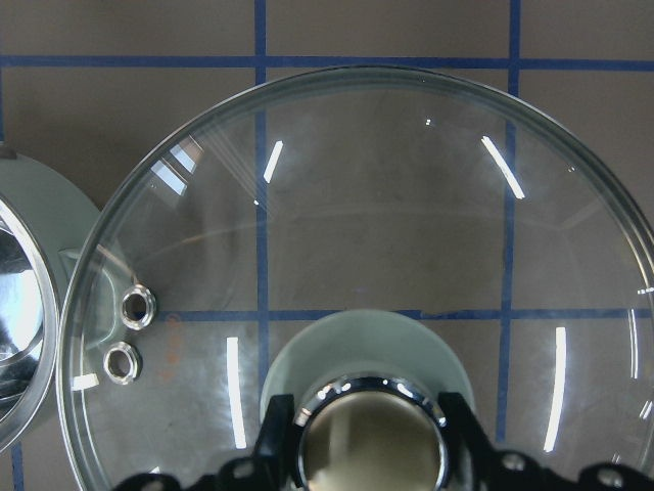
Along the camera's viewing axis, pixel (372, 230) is 410 millimeters out.
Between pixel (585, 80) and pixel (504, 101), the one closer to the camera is pixel (504, 101).
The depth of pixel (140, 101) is 434 millimeters.
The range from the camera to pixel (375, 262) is 433 millimeters.
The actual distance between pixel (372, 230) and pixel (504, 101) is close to 206 millimeters.
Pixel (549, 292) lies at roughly 436 millimeters from the camera.
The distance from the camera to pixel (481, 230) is 452 millimeters.
